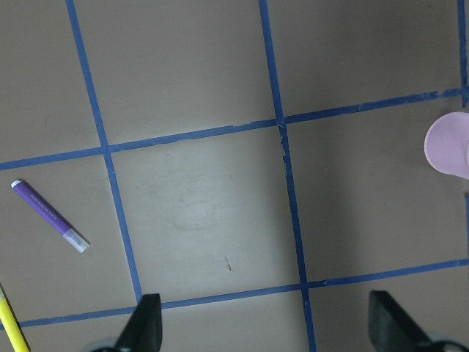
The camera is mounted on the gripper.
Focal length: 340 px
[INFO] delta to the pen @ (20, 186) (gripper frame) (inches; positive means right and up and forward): [-12.3, 0.4, 12.1]
